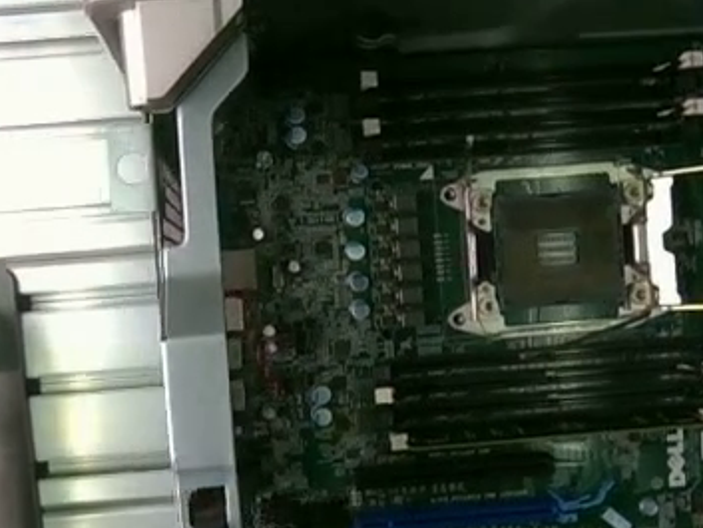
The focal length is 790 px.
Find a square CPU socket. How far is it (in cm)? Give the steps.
Position in the image: (560, 234)
Edge pixels: (495, 247), (624, 244)
Apparent size = √((624 - 495)² + (247 - 244)²) = 129 px
Physical size ≈ 5.9 cm
Depth = focal length · physical size / apparent size = 790 · 5.9 / 129 = 36.1 cm
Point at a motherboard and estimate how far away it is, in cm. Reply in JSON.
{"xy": [546, 291], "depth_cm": 35.4}
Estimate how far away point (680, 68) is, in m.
0.340
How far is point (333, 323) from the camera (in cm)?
35.5
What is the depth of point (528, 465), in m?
0.353
